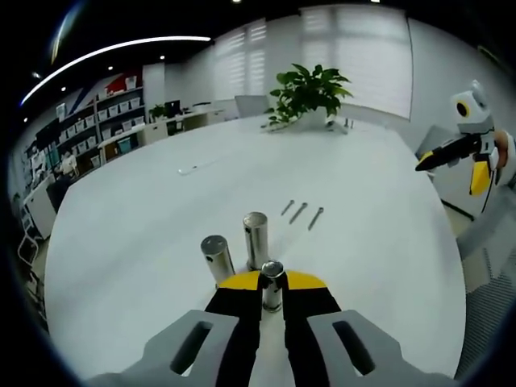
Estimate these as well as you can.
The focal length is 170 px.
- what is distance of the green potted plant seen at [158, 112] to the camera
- ~236.3 cm
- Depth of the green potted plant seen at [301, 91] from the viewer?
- ~70.0 cm
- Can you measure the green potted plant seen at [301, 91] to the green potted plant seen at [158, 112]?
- ~294.8 cm
